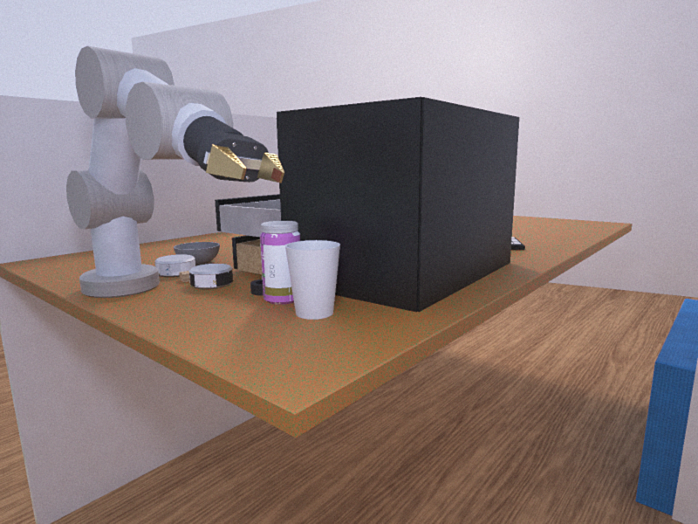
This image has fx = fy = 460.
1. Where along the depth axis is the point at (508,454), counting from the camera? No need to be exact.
Seen from the camera, the point at (508,454) lies at a depth of 64 inches.
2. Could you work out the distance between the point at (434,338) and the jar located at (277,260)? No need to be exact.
Measured in 3D, the distance from the point at (434,338) to the jar located at (277,260) is 12 inches.
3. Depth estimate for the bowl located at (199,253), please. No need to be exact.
The picture puts the bowl located at (199,253) at a depth of 43 inches.
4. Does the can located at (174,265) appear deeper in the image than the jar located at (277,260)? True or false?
True
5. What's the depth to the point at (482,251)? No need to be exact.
The distance from the camera to the point at (482,251) is 37 inches.
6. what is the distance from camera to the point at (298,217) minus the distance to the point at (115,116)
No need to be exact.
Subtracting the depth of the point at (115,116) from that of the point at (298,217) gives 5 inches.
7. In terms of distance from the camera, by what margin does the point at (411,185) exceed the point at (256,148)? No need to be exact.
Taking the point at (256,148) as the reference, the point at (411,185) is farther away by 4 inches.
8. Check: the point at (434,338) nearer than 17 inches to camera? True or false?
False
